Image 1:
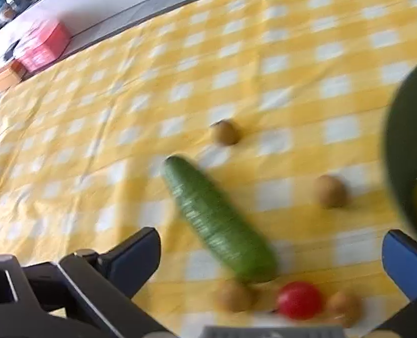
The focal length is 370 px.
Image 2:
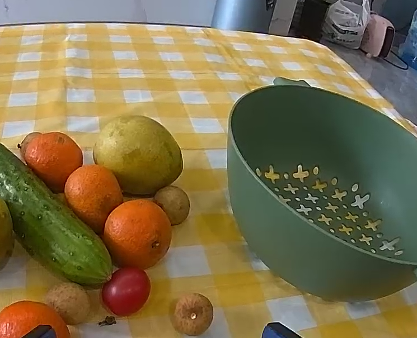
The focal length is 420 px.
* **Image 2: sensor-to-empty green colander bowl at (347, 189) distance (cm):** 38.4
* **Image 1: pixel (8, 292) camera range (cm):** 8.0
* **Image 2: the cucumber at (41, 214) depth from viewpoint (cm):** 24.1
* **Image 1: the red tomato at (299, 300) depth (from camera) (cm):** 23.2
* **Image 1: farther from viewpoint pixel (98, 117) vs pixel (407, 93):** pixel (98, 117)
